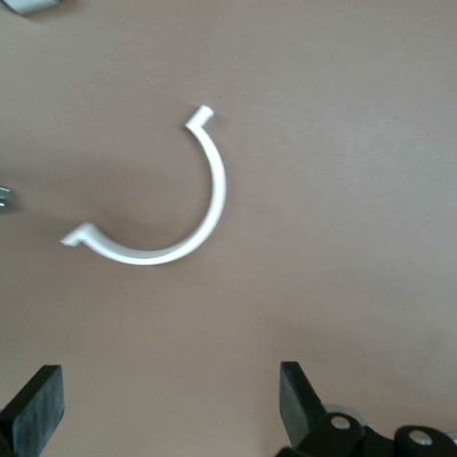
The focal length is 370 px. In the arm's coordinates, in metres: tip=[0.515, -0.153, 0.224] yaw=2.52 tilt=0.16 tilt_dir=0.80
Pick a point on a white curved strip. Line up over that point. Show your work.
White curved strip: pixel (86, 233)
Where the gripper would land: (190, 241)
Error right in the picture: about -0.107 m
Error up in the picture: about 0.010 m
Picture right, in the arm's axes = (cos(yaw), sin(yaw)) = (cos(2.52), sin(2.52)) = (-0.813, 0.582)
Picture up, in the arm's axes = (-sin(yaw), cos(yaw)) = (-0.582, -0.813)
Move = error right * picture right + error up * picture up = -0.107 * (-0.813, 0.582) + 0.010 * (-0.582, -0.813) = (0.081, -0.070) m
New position = tip + move = (0.515, -0.153) + (0.081, -0.070) = (0.596, -0.223) m
Distance to move = sqrt(0.081^2 + (-0.070)^2) = 0.107 m
Lined up before the move (within 0.02 m)? 0.107 >= 0.02, so no
